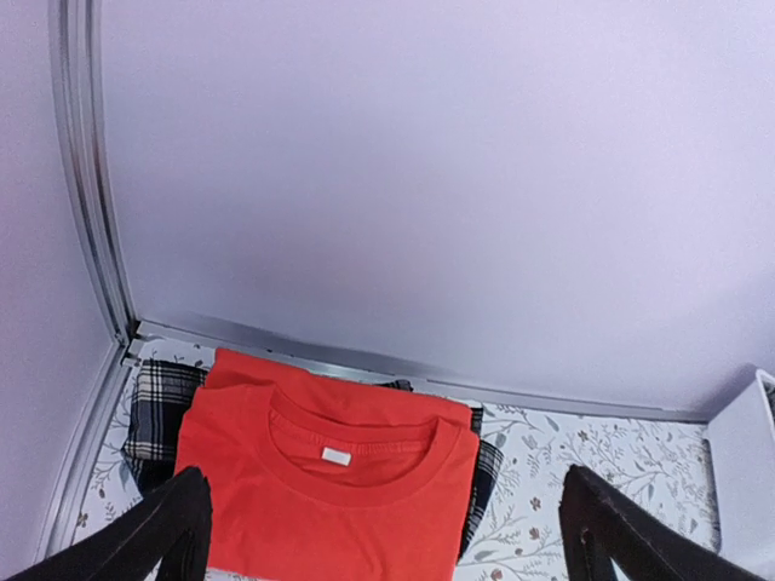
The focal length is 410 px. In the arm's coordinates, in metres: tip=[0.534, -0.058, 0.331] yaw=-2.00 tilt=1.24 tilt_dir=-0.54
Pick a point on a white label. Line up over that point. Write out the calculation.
White label: at (337, 456)
Where the gripper would land: (285, 568)
Gap right in the image ≈ 0.038 m
Gap up in the image ≈ 0.110 m
Image right, in the arm's axes = (cos(yaw), sin(yaw)) = (cos(-2.00), sin(-2.00)) = (-0.416, -0.909)
Image up, in the arm's axes = (-sin(yaw), cos(yaw)) = (0.909, -0.416)
Move = gap right * image right + gap up * image up = 0.038 * (-0.416, -0.909) + 0.110 * (0.909, -0.416) = (0.084, -0.080) m
Target = tip + move = (0.534, -0.058) + (0.084, -0.080) = (0.618, -0.138) m
Length of the move = sqrt(0.084^2 + (-0.080)^2) = 0.116 m
Lined up before the move (within 0.02 m)? 0.116 >= 0.02, so no
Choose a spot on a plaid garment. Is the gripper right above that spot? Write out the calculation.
Plaid garment: at (162, 396)
Where the gripper would land: (285, 568)
Gap right in the image ≈ -0.140 m
Gap up in the image ≈ 0.142 m
Image right, in the arm's axes = (cos(yaw), sin(yaw)) = (cos(-2.00), sin(-2.00)) = (-0.416, -0.909)
Image up, in the arm's axes = (-sin(yaw), cos(yaw)) = (0.909, -0.416)
Move = gap right * image right + gap up * image up = -0.140 * (-0.416, -0.909) + 0.142 * (0.909, -0.416) = (0.187, 0.068) m
Target = tip + move = (0.534, -0.058) + (0.187, 0.068) = (0.721, 0.010) m
Length of the move = sqrt(0.187^2 + 0.068^2) = 0.199 m
Lined up (within 0.02 m)? 0.199 >= 0.02, so no
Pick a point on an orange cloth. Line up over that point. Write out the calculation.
Orange cloth: at (297, 515)
Where the gripper would land: (285, 568)
Gap right in the image ≈ 0.006 m
Gap up in the image ≈ 0.048 m
Image right, in the arm's axes = (cos(yaw), sin(yaw)) = (cos(-2.00), sin(-2.00)) = (-0.416, -0.909)
Image up, in the arm's axes = (-sin(yaw), cos(yaw)) = (0.909, -0.416)
Move = gap right * image right + gap up * image up = 0.006 * (-0.416, -0.909) + 0.048 * (0.909, -0.416) = (0.041, -0.025) m
Target = tip + move = (0.534, -0.058) + (0.041, -0.025) = (0.575, -0.083) m
Length of the move = sqrt(0.041^2 + (-0.025)^2) = 0.048 m
Lined up before the move (within 0.02 m)? 0.048 >= 0.02, so no
